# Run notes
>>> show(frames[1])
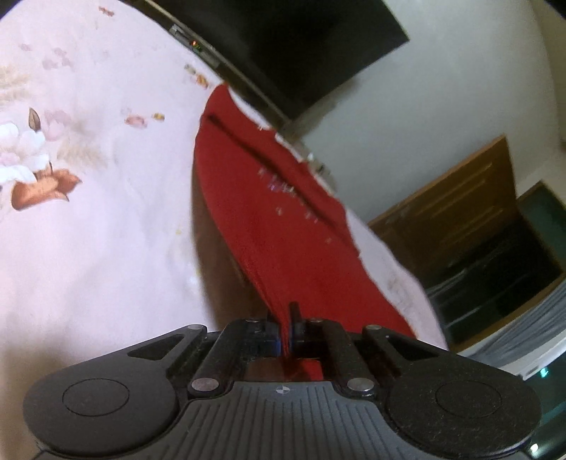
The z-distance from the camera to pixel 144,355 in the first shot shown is 3 in.
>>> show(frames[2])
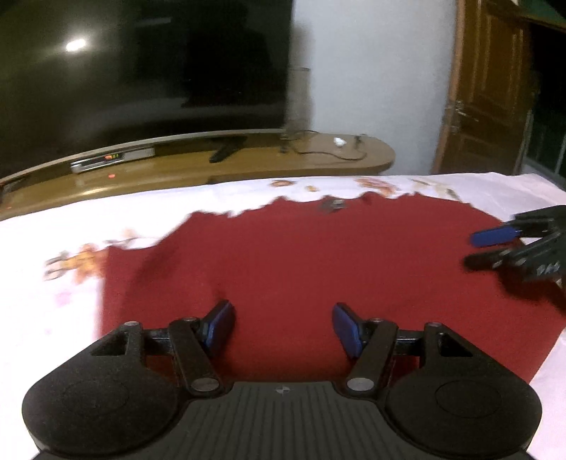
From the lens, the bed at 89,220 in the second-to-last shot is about 4 in away.
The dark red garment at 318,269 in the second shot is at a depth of 8 in.
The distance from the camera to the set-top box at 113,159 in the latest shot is 25 in.
